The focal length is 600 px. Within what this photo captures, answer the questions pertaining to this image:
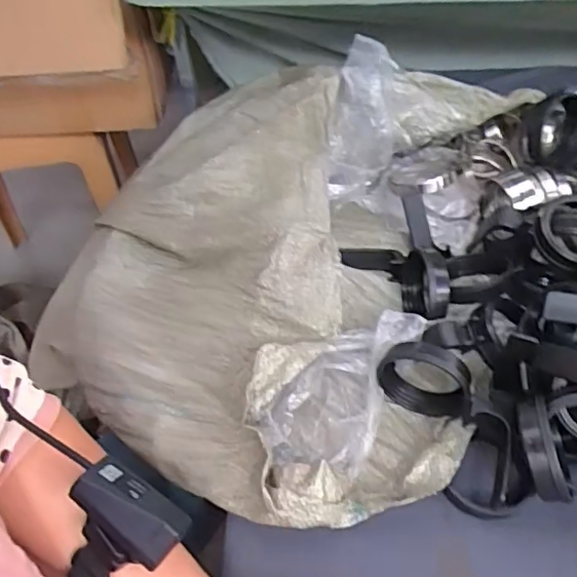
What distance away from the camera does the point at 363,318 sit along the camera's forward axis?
557 millimetres

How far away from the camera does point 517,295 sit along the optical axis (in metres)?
0.518

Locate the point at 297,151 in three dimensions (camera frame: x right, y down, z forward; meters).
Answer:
(0.008, -0.132, 0.577)

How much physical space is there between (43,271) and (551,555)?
1.238 m

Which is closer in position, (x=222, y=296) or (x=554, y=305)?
(x=554, y=305)

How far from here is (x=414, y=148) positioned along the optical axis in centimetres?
70.7

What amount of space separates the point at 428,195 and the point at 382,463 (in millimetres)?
309

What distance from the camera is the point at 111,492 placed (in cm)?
35.7

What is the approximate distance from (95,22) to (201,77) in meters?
0.229

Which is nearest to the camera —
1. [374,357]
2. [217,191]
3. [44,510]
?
[44,510]

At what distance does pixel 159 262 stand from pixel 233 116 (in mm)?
201

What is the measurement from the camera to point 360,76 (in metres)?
0.606

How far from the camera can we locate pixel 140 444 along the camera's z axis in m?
0.470

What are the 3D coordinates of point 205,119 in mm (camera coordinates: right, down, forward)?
(-98, -200, 710)

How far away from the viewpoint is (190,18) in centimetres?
78.5

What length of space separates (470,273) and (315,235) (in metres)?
0.157

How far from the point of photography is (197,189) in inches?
22.36

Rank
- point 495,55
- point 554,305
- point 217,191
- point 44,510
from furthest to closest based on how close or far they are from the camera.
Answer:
point 495,55 → point 217,191 → point 554,305 → point 44,510

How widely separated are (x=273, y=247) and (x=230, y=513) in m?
0.229

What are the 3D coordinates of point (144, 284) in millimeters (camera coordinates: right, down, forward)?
(-138, -3, 573)

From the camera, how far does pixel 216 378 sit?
1.691 ft

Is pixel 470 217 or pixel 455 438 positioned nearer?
pixel 455 438

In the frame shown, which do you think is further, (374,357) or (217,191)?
(217,191)
